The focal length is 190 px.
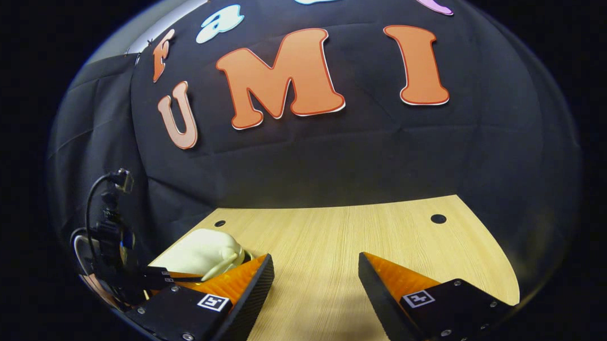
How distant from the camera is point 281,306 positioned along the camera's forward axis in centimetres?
28.0

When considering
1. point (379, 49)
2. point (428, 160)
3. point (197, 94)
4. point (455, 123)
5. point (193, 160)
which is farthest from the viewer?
point (193, 160)

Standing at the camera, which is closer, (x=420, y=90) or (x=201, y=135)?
(x=420, y=90)

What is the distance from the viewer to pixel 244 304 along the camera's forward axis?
2.81 inches

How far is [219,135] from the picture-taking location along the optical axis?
1.851 ft

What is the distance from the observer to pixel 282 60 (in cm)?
40.2

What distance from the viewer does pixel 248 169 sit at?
0.614 meters

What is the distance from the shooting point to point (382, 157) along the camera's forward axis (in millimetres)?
492

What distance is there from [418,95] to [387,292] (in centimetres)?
49.6

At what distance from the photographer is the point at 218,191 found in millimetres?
709

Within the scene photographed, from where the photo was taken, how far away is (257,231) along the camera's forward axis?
57.7cm

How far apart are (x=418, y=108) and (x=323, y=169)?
0.354 meters

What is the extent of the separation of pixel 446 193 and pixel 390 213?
243 millimetres

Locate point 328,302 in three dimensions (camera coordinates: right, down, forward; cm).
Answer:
(4.9, 30.7, 27.5)

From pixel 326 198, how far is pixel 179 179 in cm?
69.4

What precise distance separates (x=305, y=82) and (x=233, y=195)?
1.812ft

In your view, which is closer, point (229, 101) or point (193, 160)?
point (229, 101)

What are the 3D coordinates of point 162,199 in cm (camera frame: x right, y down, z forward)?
(-74.2, 16.0, 72.4)

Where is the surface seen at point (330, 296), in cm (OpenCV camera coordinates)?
(5.4, 30.1, 29.0)

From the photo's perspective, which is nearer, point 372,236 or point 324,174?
point 372,236

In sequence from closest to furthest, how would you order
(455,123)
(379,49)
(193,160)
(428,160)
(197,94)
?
1. (379,49)
2. (455,123)
3. (428,160)
4. (197,94)
5. (193,160)

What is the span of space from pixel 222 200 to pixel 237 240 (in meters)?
0.263

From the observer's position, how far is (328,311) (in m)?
0.249
